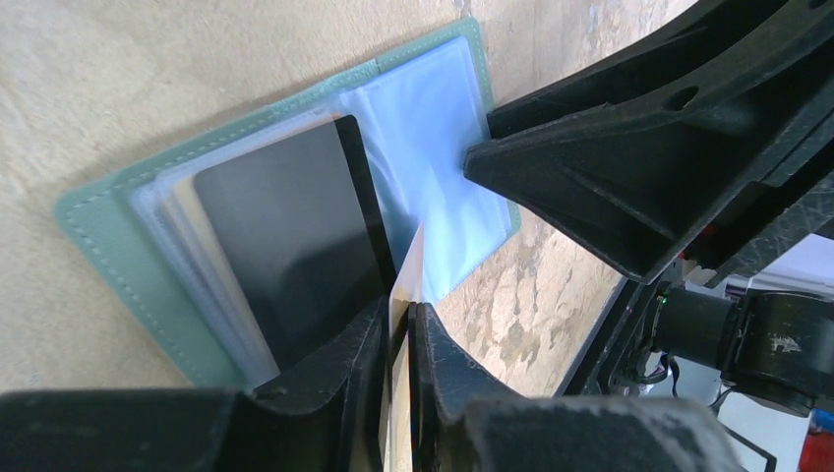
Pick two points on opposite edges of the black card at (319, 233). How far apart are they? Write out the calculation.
True size ≈ 5.5 cm
Edges: (235, 274), (378, 206)
Apparent size = √((378 − 235)² + (274 − 206)²) = 158 px
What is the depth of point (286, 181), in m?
0.13
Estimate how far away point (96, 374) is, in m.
0.11
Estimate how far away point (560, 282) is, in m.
0.28
